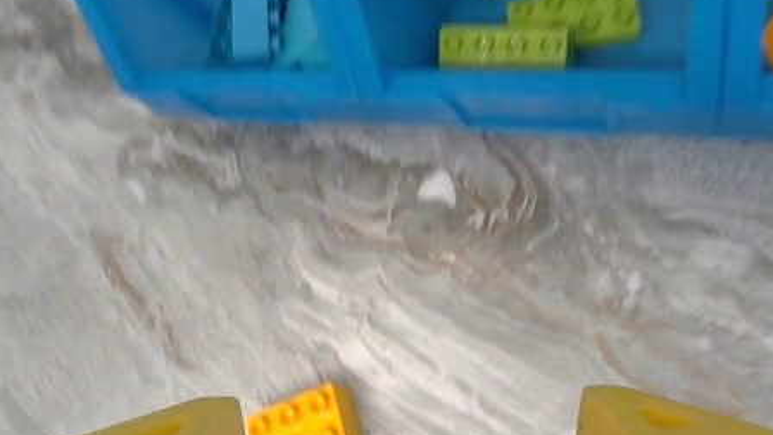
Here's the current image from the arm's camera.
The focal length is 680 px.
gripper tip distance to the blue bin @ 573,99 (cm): 20.4
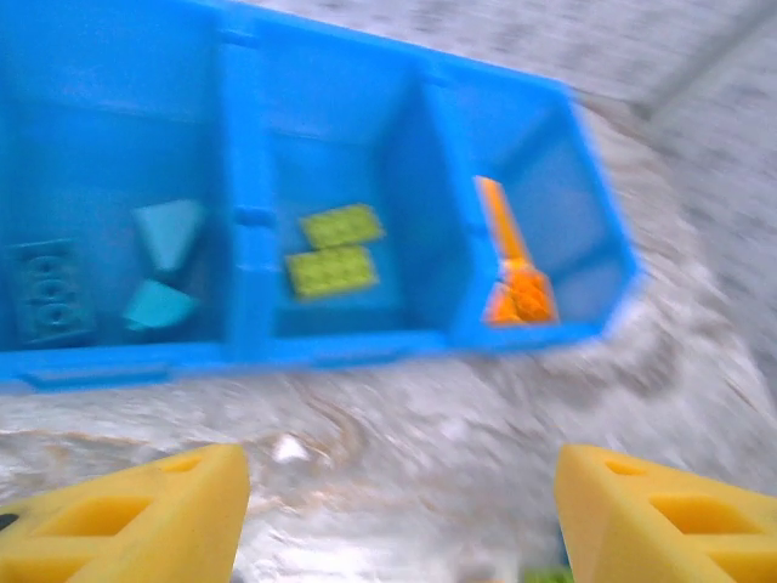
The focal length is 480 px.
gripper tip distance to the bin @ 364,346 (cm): 22.7
